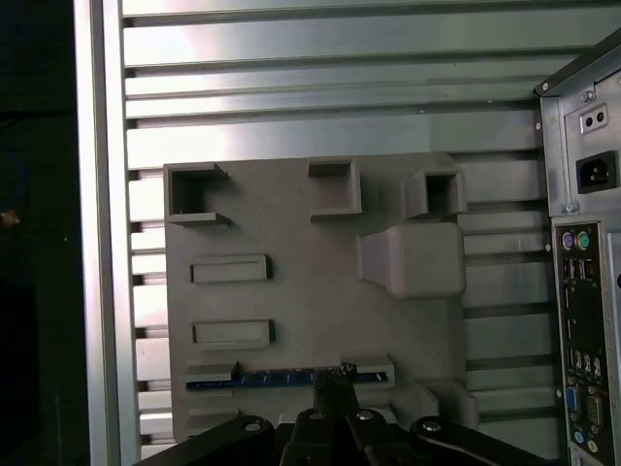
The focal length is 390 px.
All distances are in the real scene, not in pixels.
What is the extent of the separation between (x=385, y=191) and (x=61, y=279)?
1.11 m

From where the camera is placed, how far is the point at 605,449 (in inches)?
9.55

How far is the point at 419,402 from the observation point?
0.885 feet

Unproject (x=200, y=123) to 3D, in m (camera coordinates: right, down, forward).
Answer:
(-0.083, -0.088, 0.294)

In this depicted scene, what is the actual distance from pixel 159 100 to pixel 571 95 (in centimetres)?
30.4

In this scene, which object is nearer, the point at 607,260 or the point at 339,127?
the point at 607,260

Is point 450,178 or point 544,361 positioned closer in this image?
point 450,178

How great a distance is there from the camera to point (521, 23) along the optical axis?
0.976 ft

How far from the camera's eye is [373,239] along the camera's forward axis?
221mm

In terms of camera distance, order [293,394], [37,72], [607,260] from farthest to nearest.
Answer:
[37,72]
[293,394]
[607,260]

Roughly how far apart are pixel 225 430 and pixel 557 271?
0.27m

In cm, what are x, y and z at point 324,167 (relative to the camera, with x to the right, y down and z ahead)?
(1.0, -4.7, 25.7)

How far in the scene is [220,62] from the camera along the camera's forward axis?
29.4 cm

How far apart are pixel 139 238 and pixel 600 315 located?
1.046 feet

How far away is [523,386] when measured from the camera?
0.948ft

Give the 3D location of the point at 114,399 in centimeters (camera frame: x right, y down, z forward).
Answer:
(-14.5, 12.1, 28.5)

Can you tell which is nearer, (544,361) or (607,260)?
(607,260)

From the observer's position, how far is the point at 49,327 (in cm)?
107.8

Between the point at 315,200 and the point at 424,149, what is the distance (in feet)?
0.30

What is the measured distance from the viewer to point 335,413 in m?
0.13

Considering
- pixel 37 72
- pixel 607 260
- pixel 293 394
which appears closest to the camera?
pixel 607 260

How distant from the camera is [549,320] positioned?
0.29 meters

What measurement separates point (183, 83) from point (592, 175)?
30.0 centimetres
